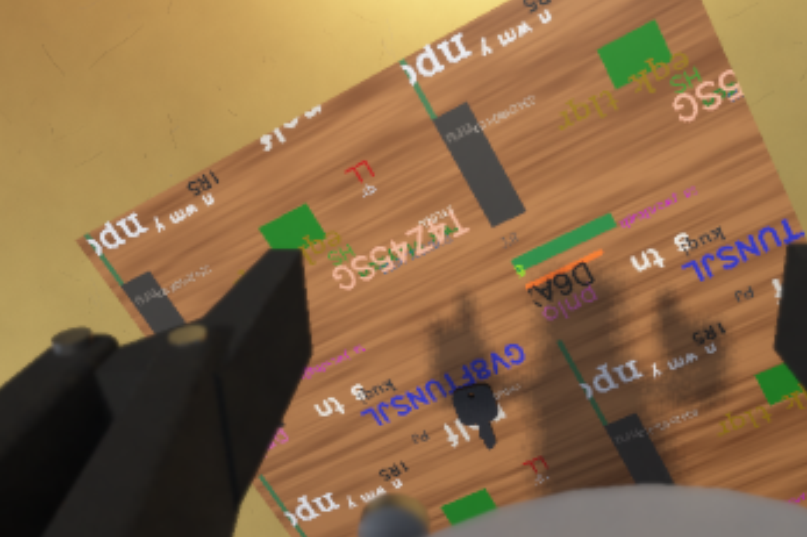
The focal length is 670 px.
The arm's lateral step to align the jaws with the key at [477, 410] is 15 millimeters to the left.
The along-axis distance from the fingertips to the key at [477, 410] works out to 207 millimeters.
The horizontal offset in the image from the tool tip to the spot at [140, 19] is 182 millimeters to the left.
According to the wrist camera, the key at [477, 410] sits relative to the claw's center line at 176 millimeters down.
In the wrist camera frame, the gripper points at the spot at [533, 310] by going down.
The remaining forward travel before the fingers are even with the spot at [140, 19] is 227 millimeters.
